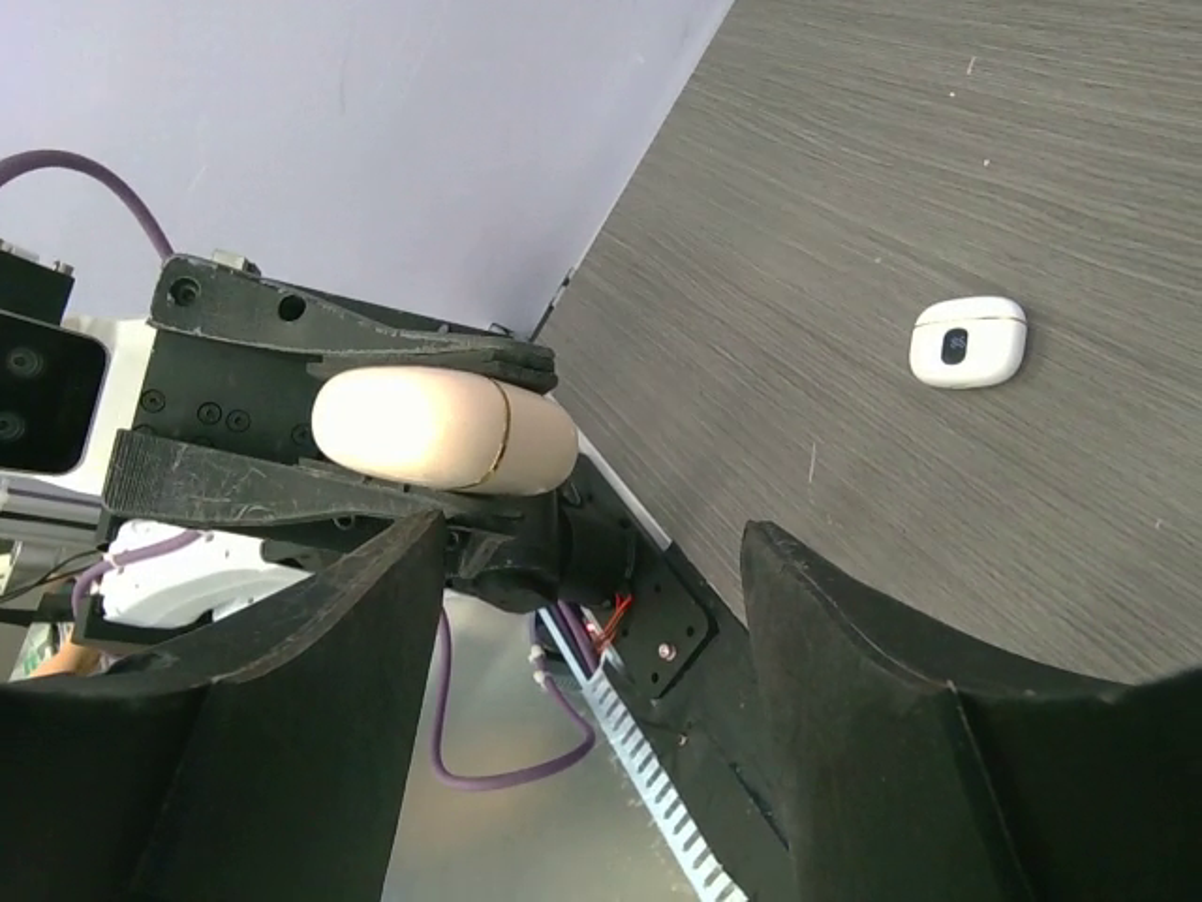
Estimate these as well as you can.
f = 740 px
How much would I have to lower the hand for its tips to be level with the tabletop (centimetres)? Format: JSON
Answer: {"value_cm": 26.5}
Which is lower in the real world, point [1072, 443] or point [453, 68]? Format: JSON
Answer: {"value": "point [1072, 443]"}
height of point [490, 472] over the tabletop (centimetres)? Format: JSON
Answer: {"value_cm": 29.0}
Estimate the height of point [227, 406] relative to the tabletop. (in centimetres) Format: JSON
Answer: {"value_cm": 31.1}
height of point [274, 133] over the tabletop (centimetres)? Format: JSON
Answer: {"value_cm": 24.5}
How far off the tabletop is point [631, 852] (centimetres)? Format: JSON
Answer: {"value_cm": 0.0}
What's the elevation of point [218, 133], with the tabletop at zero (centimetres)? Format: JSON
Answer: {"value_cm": 27.9}
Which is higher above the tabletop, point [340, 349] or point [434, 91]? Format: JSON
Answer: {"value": "point [340, 349]"}
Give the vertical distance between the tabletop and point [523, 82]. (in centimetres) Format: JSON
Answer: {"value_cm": 9.1}
